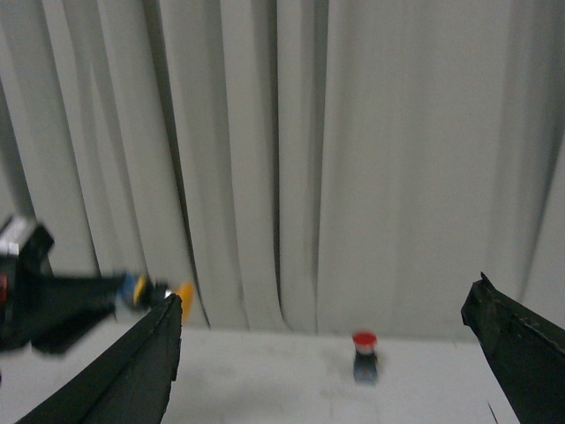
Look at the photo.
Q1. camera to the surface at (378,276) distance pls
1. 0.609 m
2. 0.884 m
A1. 1.

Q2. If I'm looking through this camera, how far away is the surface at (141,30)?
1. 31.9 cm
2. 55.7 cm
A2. 2.

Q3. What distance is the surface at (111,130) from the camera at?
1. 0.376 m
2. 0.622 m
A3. 2.

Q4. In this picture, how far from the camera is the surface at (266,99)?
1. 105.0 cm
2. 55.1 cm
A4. 2.

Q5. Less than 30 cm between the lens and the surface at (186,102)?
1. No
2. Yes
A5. 1.

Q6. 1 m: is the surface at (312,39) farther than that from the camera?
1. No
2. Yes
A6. 1.

